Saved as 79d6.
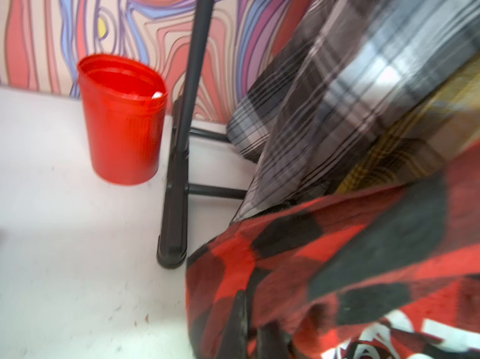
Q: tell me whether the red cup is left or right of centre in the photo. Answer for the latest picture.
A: Left.
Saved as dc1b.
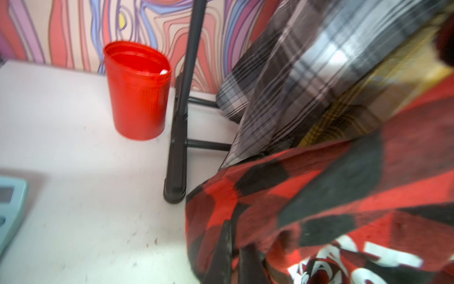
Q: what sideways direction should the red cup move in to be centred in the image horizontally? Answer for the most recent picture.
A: Right.
